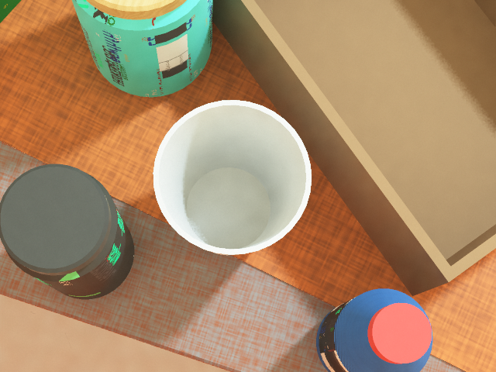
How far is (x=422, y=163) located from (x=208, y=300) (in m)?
0.17

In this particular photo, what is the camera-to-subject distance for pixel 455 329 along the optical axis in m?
0.58

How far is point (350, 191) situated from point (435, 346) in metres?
0.12

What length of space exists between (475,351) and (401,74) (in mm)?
195

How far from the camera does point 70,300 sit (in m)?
0.57

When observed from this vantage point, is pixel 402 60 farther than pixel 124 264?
Yes

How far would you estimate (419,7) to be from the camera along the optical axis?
0.62m

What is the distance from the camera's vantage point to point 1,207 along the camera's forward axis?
44.8 cm

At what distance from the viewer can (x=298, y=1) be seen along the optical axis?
621 millimetres

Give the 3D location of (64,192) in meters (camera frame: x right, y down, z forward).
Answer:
(-0.094, 0.003, 0.450)

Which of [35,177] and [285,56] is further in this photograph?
[285,56]

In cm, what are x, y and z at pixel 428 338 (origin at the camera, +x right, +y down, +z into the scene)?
(9.0, 7.6, 44.0)

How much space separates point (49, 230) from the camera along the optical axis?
44.6cm

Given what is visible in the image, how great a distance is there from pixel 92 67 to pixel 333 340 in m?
0.26

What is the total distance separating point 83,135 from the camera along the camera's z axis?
597mm

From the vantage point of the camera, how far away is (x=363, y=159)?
0.51 m

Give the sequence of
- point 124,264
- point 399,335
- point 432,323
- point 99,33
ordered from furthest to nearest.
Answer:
1. point 432,323
2. point 124,264
3. point 99,33
4. point 399,335
